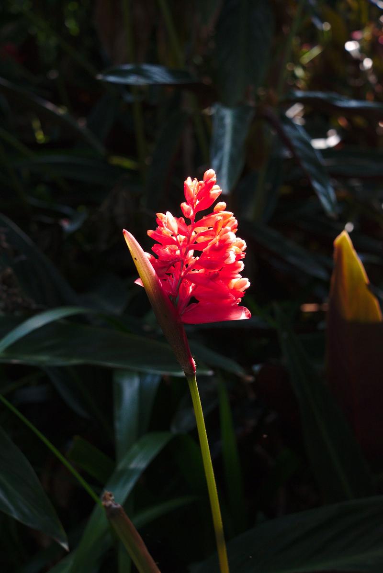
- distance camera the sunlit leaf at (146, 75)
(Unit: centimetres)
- 108.3 cm.
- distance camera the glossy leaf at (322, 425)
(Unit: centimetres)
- 86.0 cm.
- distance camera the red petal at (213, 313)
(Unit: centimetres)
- 56.1 cm.
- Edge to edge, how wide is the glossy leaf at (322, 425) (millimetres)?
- 42 mm.
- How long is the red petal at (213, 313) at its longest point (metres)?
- 0.044 m.
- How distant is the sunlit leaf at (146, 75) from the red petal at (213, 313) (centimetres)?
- 59.8 cm.
